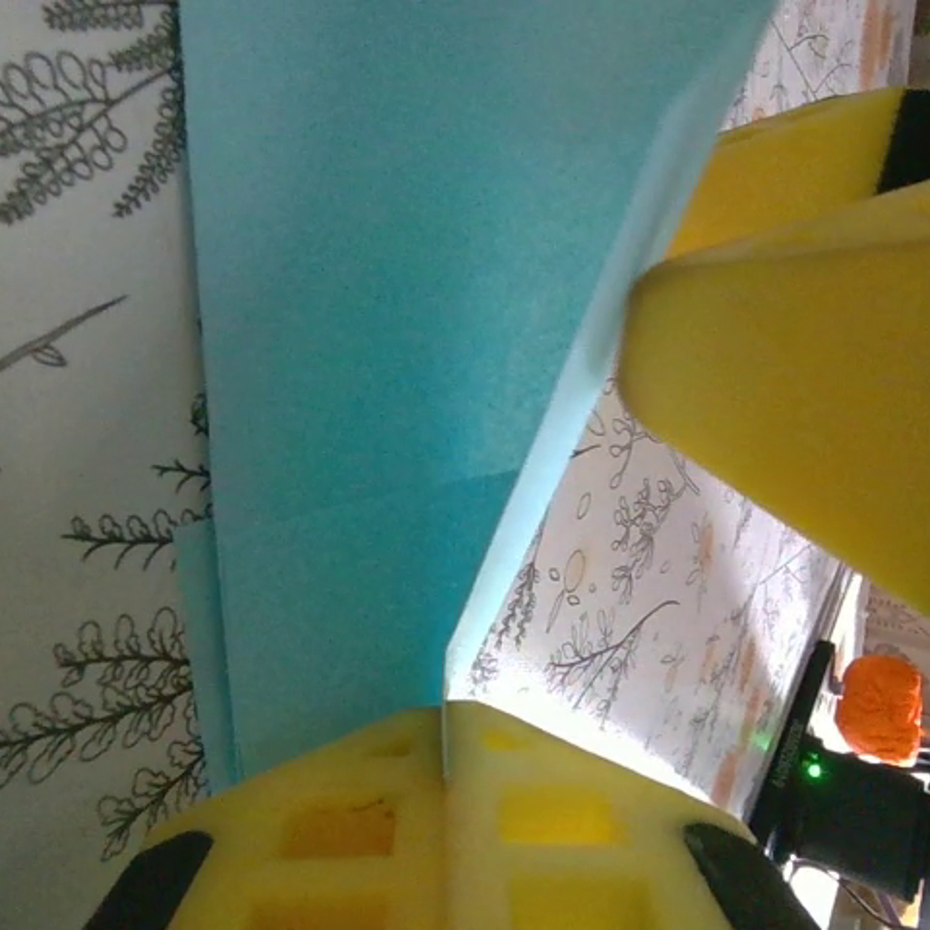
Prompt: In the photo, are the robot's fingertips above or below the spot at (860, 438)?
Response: Below.

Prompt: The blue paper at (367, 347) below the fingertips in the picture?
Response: Nope.

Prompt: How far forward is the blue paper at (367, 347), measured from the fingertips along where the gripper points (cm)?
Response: 0.9 cm.

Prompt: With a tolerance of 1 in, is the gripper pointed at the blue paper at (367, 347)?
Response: Nope.

